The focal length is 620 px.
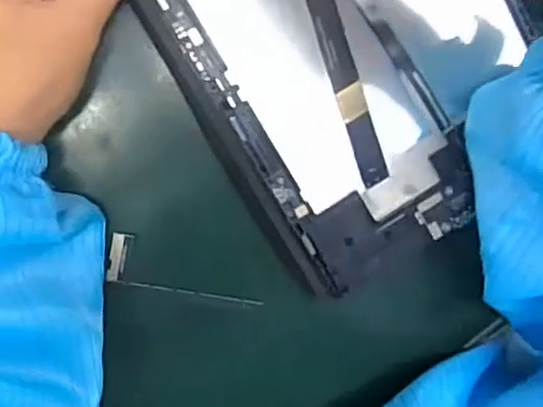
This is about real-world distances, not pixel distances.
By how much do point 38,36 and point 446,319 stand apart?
268 millimetres

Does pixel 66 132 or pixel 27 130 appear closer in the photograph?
pixel 27 130

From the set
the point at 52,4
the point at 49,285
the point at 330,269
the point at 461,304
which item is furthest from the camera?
the point at 461,304

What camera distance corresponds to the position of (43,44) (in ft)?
0.779

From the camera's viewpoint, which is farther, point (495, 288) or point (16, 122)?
point (495, 288)

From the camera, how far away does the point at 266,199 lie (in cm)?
30.2

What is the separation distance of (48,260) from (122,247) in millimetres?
45

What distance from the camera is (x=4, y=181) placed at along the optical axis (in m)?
0.236

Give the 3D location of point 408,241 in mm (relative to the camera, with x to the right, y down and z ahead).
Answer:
(80, 22, 371)

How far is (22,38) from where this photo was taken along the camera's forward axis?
0.232 meters

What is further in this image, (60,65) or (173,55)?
(173,55)

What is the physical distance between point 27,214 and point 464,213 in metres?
0.206

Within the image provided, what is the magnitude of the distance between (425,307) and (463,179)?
93 mm

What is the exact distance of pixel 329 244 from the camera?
1.006 feet

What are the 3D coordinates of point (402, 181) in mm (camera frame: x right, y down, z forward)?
(65, -11, 317)

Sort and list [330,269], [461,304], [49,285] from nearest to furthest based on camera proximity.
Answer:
[49,285] < [330,269] < [461,304]

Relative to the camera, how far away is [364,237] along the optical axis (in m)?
0.309

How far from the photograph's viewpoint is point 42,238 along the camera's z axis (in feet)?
0.791

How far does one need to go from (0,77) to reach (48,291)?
0.095 m

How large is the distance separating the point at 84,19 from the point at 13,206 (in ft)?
0.261

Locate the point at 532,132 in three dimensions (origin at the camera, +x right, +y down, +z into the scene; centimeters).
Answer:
(10.2, -2.8, 25.1)

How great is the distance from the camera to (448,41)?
0.323m

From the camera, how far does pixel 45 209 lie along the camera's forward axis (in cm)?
24.3
